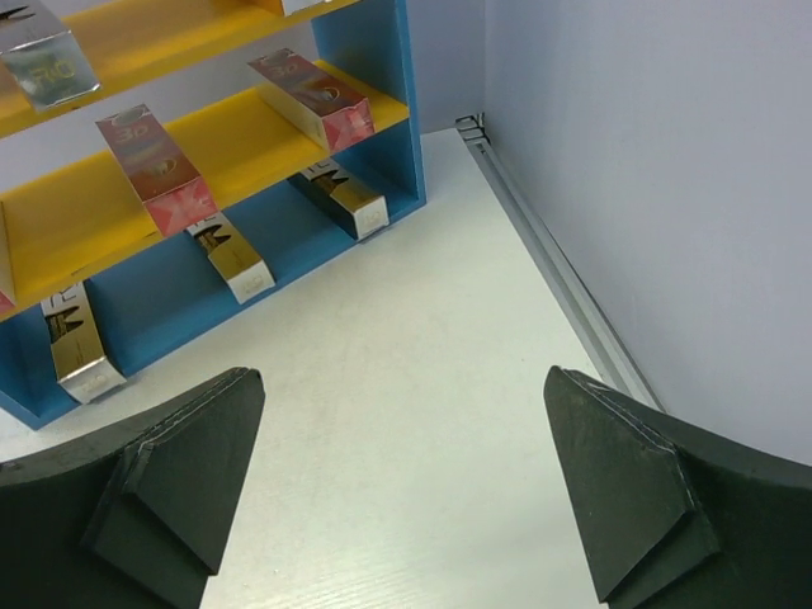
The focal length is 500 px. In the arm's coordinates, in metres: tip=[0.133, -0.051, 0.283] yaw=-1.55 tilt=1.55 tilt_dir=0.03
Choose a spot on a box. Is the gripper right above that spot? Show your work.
Box: at (165, 178)
Where the gripper would land: (443, 570)
Offset right in the picture ≈ -0.227 m
Offset up in the picture ≈ 0.288 m
Picture right, in the arm's axes = (cos(yaw), sin(yaw)) = (cos(-1.55), sin(-1.55)) = (0.021, -1.000)
Picture up, in the arm's axes = (-sin(yaw), cos(yaw)) = (1.000, 0.021)
Move = offset right * picture right + offset up * picture up = -0.227 * (0.021, -1.000) + 0.288 * (1.000, 0.021) = (0.283, 0.233) m
Goal = tip + move = (0.133, -0.051) + (0.283, 0.233) = (0.416, 0.182) m
Distance to move = sqrt(0.283^2 + 0.233^2) = 0.367 m
Lined up (within 0.02 m)? 0.367 >= 0.02, so no
